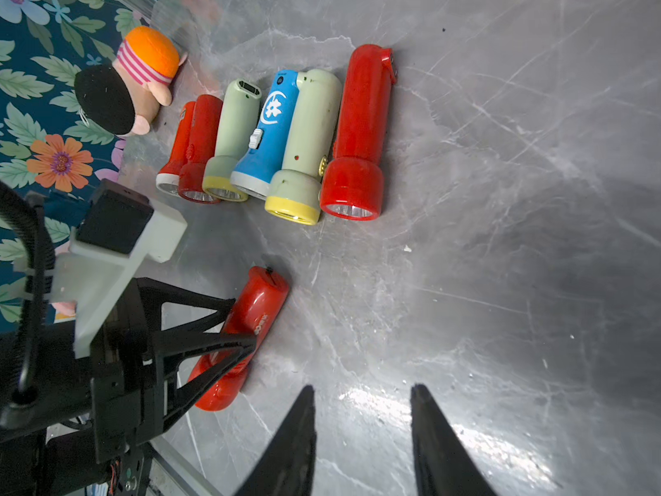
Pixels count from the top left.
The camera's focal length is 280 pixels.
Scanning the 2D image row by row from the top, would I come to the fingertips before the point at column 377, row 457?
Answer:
Yes
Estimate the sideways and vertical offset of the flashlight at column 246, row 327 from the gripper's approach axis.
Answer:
Left 4 inches, then down 3 inches
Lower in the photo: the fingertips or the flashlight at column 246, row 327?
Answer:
The fingertips
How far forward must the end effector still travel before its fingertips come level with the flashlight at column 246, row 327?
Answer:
5 inches
